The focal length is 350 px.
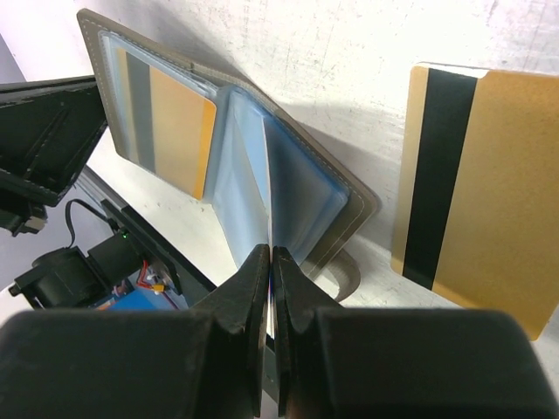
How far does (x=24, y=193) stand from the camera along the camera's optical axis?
195 millimetres

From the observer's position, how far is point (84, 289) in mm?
428

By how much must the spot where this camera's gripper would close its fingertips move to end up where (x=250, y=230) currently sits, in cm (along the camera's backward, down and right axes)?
(-3.3, -0.7, -1.2)

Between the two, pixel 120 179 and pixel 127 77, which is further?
pixel 120 179

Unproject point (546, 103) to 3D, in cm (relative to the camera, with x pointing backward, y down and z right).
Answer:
(-7.8, -2.4, 6.2)

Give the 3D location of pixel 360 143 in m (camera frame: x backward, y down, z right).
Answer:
(-0.123, -0.023, 0.030)

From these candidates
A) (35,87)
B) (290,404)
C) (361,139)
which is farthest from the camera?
(35,87)

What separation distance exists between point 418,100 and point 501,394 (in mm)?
88

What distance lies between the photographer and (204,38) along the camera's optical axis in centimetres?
15.6

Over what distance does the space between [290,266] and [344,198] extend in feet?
0.130

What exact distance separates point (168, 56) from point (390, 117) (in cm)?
10.1

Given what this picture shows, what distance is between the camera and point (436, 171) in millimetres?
107

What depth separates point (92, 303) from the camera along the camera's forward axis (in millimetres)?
443

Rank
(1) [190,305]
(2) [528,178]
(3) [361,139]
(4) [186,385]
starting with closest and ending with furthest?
(4) [186,385] < (2) [528,178] < (3) [361,139] < (1) [190,305]

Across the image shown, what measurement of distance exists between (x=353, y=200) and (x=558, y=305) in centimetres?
7.2

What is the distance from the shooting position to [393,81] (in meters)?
0.102

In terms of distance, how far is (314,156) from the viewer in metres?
0.139

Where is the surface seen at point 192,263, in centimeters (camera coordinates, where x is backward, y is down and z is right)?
(-37.1, 5.9, -9.2)

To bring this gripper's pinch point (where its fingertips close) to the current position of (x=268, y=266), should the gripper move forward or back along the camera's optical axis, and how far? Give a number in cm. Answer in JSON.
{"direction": "back", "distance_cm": 3.0}

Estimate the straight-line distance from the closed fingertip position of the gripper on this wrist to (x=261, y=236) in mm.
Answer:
28

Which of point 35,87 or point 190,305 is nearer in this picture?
point 35,87

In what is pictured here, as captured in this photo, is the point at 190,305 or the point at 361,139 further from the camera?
the point at 190,305

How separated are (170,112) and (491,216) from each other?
0.144 metres

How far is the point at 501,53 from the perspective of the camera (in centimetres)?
7.9

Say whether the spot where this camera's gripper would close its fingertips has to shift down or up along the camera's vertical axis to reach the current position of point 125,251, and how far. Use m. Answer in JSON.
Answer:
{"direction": "down", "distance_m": 0.042}

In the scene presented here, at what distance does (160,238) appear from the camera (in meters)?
0.441
